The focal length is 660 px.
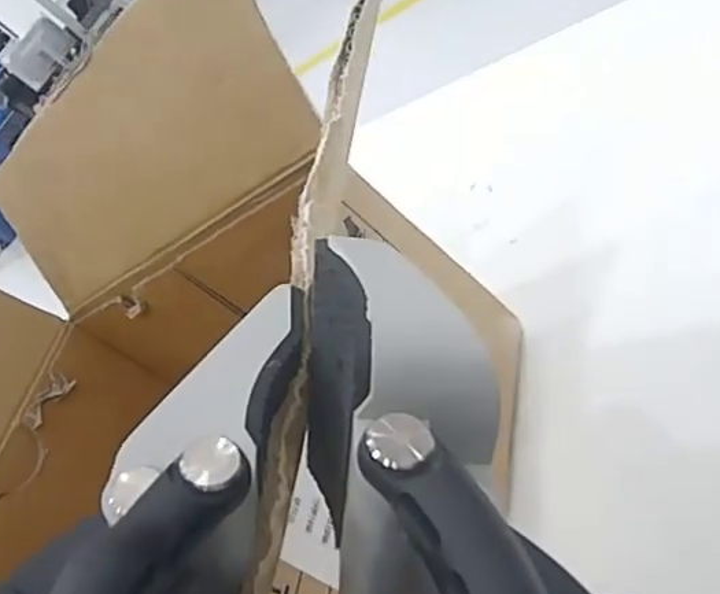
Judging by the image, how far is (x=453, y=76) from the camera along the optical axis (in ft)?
6.40

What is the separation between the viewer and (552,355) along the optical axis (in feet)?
1.18

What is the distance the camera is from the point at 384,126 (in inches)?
25.76

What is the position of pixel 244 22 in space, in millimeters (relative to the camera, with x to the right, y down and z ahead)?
(-56, -128, 303)

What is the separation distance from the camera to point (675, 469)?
0.929ft

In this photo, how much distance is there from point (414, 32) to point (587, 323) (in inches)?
85.16

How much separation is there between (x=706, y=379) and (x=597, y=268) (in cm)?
9.5

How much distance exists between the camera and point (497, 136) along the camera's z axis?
0.51 metres

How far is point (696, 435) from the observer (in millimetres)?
284

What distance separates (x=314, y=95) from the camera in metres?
2.67

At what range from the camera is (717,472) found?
27.0 cm

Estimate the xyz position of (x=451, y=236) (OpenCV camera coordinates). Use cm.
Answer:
(6.3, -4.3, 48.3)

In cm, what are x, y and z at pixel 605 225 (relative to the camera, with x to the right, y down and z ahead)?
(13.8, -4.0, 38.2)

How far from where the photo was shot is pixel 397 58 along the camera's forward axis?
2.31 meters
